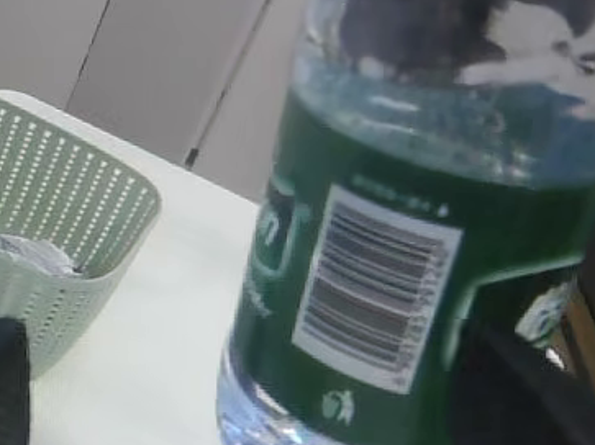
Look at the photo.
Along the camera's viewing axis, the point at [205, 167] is 2025mm out.
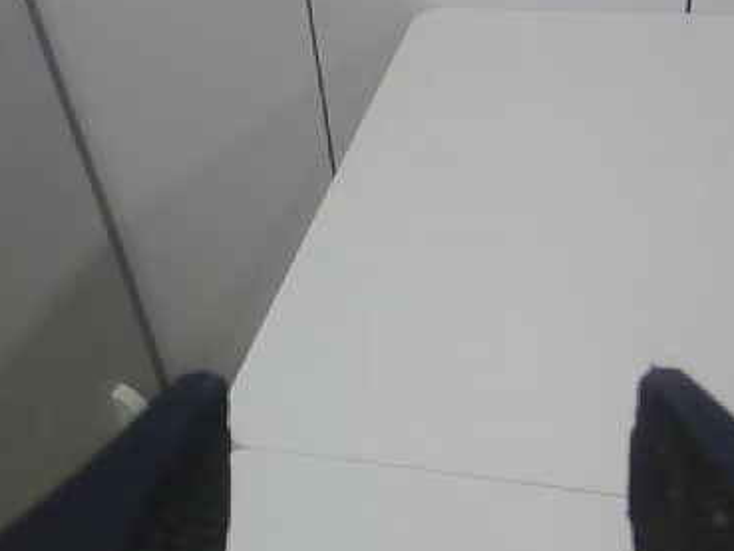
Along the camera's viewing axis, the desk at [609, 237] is 704mm out.
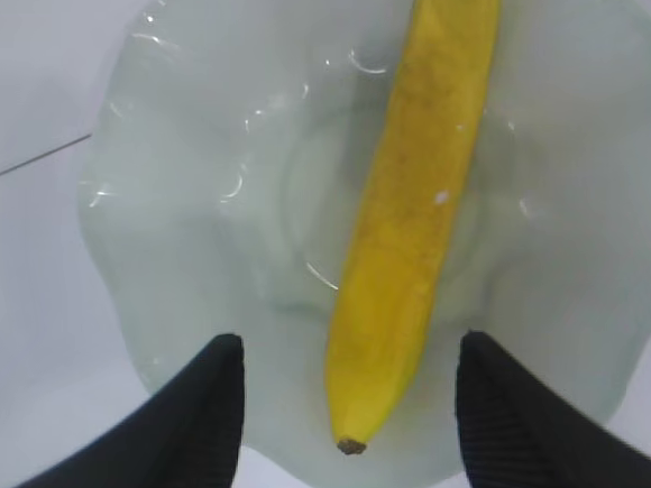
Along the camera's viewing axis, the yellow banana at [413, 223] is 193mm out.
